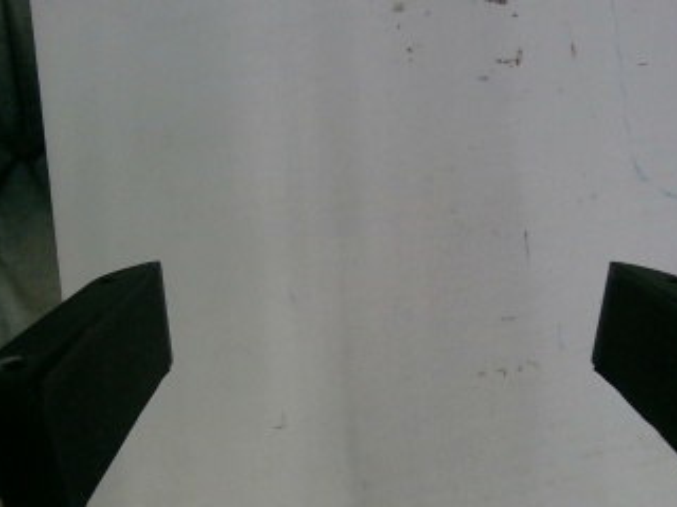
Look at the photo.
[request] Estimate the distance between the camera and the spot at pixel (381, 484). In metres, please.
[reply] 0.238 m
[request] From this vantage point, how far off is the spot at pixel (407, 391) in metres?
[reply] 0.238 m
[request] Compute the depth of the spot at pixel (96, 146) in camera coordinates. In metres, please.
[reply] 0.232 m
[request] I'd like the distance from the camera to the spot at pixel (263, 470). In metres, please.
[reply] 0.235 m
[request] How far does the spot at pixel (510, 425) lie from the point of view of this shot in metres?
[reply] 0.241 m
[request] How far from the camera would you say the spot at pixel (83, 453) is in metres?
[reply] 0.068 m
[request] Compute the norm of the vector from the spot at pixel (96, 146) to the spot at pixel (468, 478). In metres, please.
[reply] 0.257 m
